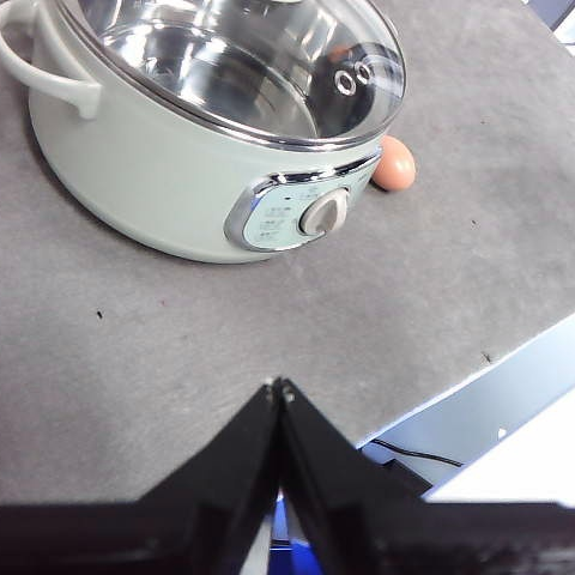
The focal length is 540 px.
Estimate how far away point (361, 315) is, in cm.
44.1
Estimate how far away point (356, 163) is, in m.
0.341
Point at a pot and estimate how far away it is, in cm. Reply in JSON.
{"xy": [163, 157], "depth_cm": 30.2}
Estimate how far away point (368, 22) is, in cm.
40.2
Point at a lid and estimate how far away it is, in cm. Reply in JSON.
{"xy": [247, 61], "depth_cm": 46.4}
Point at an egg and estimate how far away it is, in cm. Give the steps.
Pixel: (395, 163)
Opposite edges: (390, 191), (403, 142)
Size in pixels = √((403 − 390)² + (191 − 142)²) = 51 px
Physical size ≈ 4.9 cm
Depth = focal length × physical size ÷ size in pixels = 540 × 4.9 ÷ 51 = 51.9 cm
